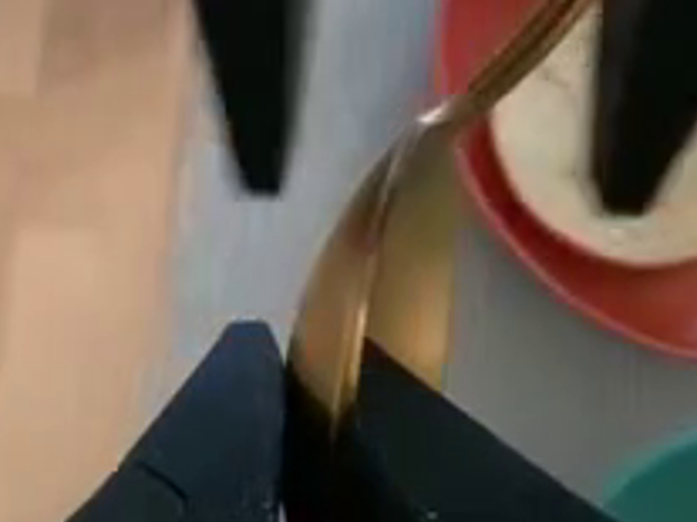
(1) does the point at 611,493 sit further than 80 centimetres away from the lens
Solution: no
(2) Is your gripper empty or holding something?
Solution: holding something
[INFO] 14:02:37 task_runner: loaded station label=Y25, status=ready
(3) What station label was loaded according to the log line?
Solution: The station label that was loaded is Y25.
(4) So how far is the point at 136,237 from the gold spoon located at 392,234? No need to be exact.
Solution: Somewhere around 28 centimetres.
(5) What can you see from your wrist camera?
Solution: I can see a shiny metal spoon, a red dish with something pale in it, part of a teal object, a grey surface, a wood-toned surface and dark gripper parts.
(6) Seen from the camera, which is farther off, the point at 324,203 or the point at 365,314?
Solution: The point at 324,203 sits farther back.
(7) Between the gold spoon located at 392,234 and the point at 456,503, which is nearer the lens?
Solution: The point at 456,503 is in front.
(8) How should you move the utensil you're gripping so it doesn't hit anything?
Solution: Lift it straight up first so it clears the dish beside it before moving sideways.
